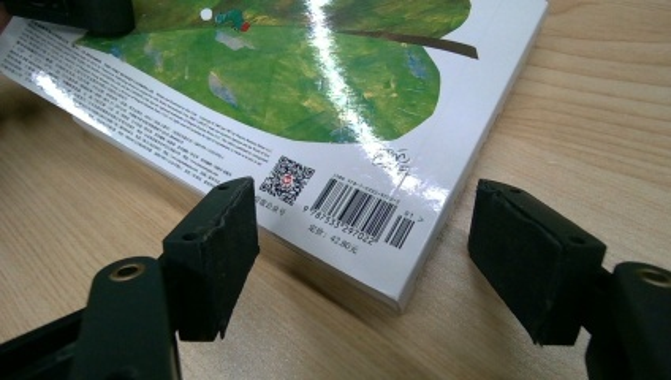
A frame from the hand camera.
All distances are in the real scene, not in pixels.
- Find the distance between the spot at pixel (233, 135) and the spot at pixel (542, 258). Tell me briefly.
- Close to 0.104m.
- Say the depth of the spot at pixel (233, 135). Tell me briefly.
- Maybe 0.127m.
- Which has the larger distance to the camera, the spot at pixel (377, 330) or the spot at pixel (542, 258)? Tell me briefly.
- Probably the spot at pixel (377, 330).
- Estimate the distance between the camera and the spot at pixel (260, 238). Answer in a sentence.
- Its depth is about 0.118m.
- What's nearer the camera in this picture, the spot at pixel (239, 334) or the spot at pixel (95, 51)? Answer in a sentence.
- It's the spot at pixel (239, 334).
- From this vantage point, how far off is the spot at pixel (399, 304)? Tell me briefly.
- Estimated at 0.088m.
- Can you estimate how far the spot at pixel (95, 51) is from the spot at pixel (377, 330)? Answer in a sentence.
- They're about 0.166m apart.
